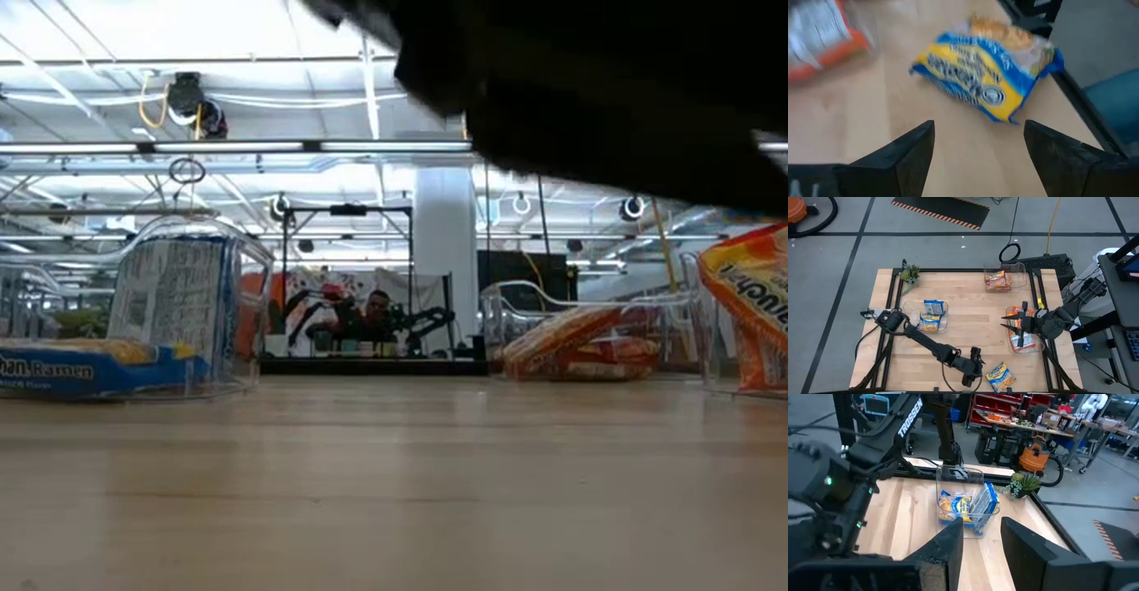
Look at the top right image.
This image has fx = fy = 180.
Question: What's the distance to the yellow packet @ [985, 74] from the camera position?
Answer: 6.6 inches.

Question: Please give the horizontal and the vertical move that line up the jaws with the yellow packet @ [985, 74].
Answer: 0.4 inches right and 0.8 inches up.

